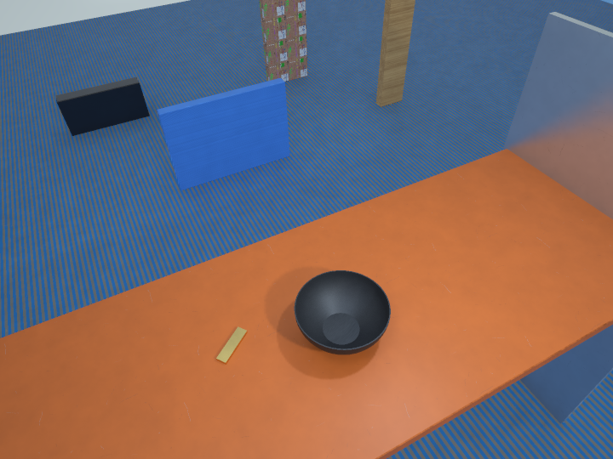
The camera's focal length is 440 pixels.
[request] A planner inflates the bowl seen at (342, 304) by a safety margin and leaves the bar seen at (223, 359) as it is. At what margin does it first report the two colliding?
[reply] 4.2 in.
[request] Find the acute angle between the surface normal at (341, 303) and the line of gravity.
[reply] 38 degrees.
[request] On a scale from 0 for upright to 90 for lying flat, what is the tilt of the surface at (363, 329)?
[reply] 57 degrees.
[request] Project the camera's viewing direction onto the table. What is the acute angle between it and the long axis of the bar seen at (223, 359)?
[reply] 28 degrees.
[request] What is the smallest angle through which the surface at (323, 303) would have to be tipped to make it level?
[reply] 41 degrees.
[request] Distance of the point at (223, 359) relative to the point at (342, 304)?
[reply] 9.9 in.
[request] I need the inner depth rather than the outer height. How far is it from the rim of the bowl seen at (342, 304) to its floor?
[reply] 2.7 in.
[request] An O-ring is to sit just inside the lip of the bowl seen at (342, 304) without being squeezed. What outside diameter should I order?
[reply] 6.7 in.
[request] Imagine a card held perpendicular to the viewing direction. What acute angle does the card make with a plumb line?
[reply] 45 degrees.
